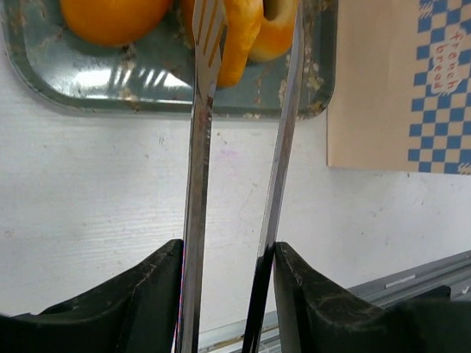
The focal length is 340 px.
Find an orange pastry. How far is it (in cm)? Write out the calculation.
Location: (103, 22)
Edge pixels: (66, 23), (158, 23)
Span in pixels = 158 − 66 = 92 px
Actual span ≈ 6.3 cm
Depth = focal length × actual span ÷ span in pixels = 340 × 6.3 ÷ 92 = 23.3 cm
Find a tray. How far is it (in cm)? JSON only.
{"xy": [144, 77], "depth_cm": 28.8}
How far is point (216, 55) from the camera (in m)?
0.154
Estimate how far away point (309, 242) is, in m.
0.422
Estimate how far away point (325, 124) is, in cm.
40.5
